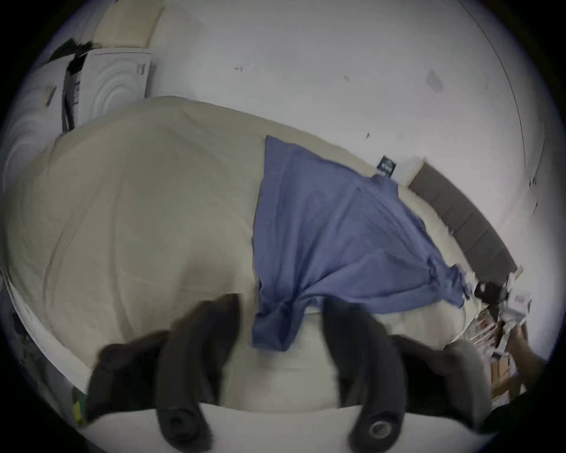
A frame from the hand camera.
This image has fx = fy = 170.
- range to the spot at pixel x=160, y=166: 20 cm
- the spot at pixel x=243, y=149 vs the spot at pixel x=166, y=267 farther: the spot at pixel x=243, y=149
- depth of the spot at pixel x=411, y=190: 112 cm
- the spot at pixel x=163, y=228 range from camera: 15 cm
- range to the spot at pixel x=330, y=265: 21 cm
